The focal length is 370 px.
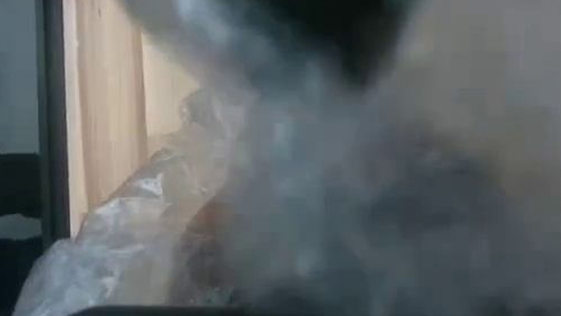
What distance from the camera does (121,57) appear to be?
167 millimetres

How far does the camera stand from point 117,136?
166 mm

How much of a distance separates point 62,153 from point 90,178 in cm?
1.9

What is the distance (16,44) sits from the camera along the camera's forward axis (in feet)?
0.607

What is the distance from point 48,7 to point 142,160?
90 millimetres

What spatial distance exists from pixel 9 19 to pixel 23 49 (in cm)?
1.7

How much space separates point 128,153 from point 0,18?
99 mm

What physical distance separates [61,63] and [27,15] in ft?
0.105

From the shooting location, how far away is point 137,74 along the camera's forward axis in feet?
0.537

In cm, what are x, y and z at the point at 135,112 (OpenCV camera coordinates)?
(-6.2, -1.9, 16.3)

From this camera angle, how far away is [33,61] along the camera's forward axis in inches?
7.15

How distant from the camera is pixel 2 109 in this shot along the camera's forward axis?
0.609ft

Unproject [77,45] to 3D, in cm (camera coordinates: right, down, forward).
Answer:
(-9.2, -5.1, 17.4)

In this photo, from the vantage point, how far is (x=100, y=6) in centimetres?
17.1

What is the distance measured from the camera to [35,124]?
0.589ft

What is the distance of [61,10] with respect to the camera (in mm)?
178

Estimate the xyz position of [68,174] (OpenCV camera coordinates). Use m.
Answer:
(-0.096, 0.008, 0.172)
